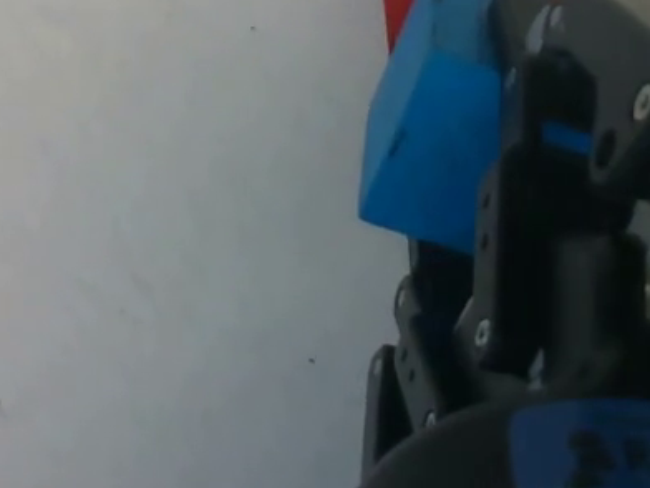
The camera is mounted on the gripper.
Q1. Figure out whether the surface at column 251, row 447 or the surface at column 169, row 176 is nearer the camera.
A1. The surface at column 169, row 176

Q2. How far away does the surface at column 266, row 193 sit from the point where this was shot? Use inches.
A2. 14.6 inches

Q3. In terms of distance from the camera, by what margin does the surface at column 357, row 415 exceed the surface at column 295, row 153? Use inches.
A3. 3.0 inches

Q4. does the surface at column 322, row 17 sit closer to the lens than the surface at column 244, row 278 does
Write 1 for yes and 0 for no.
A4. 1

Q5. Can you estimate how far the surface at column 251, row 447 is from the surface at column 295, row 153? Use inches.
A5. 6.1 inches

